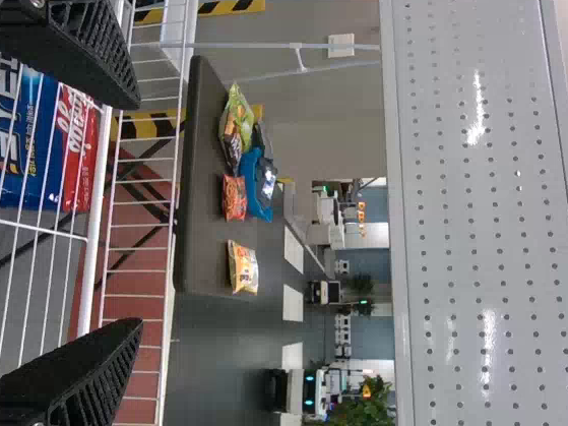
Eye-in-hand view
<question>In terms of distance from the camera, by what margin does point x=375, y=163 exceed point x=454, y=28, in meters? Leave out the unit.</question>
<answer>1.74</answer>
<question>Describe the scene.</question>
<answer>The view is turned sideways and shows a dark table with several colorful snack bags on it. A white wire rack and a perforated panel are close to the camera, and black gripper fingers show at the edge. Behind them is a large indoor space with equipment and plants.</answer>
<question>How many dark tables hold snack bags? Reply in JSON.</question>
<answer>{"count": 1}</answer>
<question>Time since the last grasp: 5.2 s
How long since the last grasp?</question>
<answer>It has been 5.2 s since the last grasp.</answer>
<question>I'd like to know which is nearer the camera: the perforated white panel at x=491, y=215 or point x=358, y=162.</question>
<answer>perforated white panel at x=491, y=215</answer>
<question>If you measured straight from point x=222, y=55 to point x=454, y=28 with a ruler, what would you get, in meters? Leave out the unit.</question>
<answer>1.68</answer>
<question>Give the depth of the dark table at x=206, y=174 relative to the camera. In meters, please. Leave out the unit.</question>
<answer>1.31</answer>
